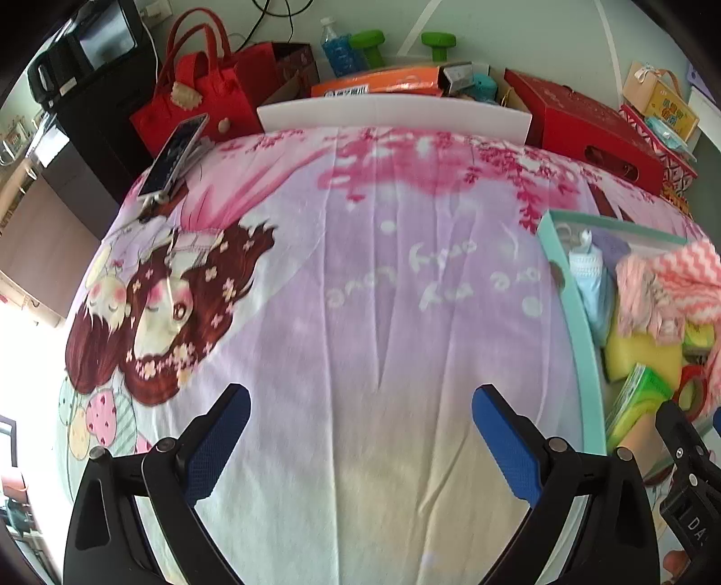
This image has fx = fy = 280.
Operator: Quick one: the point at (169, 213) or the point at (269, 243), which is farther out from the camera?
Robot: The point at (169, 213) sits farther back.
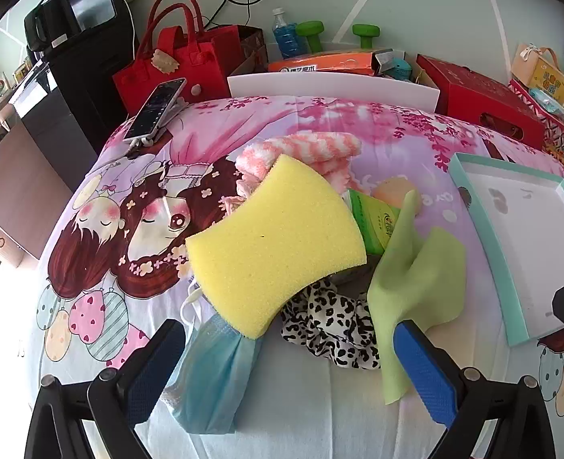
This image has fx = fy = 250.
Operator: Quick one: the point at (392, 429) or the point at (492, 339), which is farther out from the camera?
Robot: The point at (492, 339) sits farther back.
